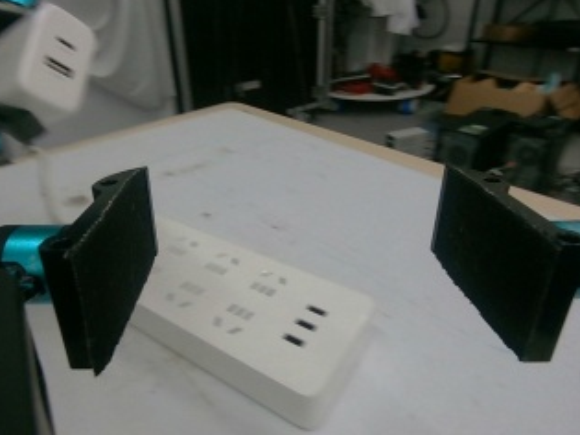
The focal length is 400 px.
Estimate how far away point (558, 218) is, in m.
0.391
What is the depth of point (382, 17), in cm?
282.7
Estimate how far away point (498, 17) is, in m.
2.843
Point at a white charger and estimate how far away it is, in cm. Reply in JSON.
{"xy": [34, 78], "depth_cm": 17.0}
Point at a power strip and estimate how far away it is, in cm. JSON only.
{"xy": [262, 321], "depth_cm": 24.6}
